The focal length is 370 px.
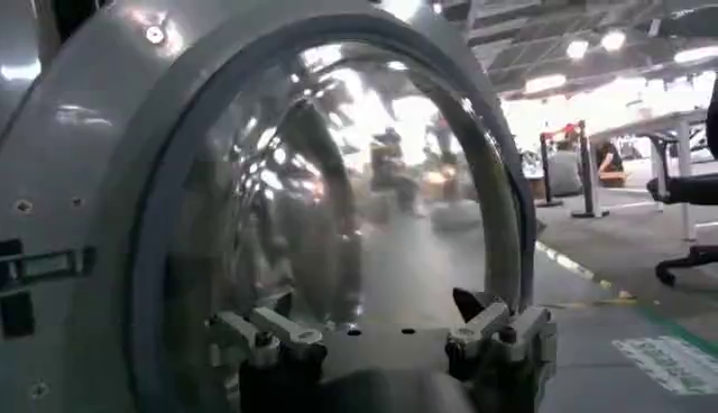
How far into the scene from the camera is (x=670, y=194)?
1759 millimetres

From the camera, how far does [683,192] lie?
171.9 cm
